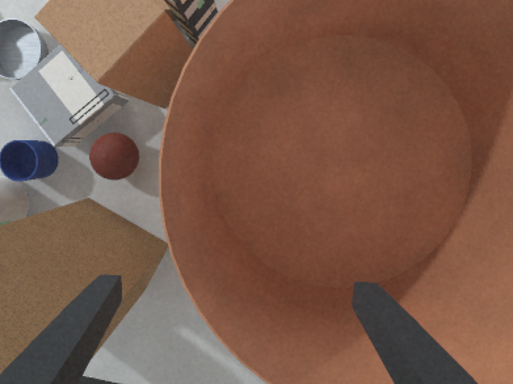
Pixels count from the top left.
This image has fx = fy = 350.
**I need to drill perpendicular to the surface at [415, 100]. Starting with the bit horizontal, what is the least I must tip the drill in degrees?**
About 90°

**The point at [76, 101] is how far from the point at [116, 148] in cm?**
About 5.5 cm

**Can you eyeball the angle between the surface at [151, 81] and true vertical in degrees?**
About 0°

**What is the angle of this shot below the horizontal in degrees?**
About 82°

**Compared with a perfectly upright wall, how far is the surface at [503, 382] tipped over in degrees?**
About 1°

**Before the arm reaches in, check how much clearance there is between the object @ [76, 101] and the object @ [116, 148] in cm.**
About 1.6 cm

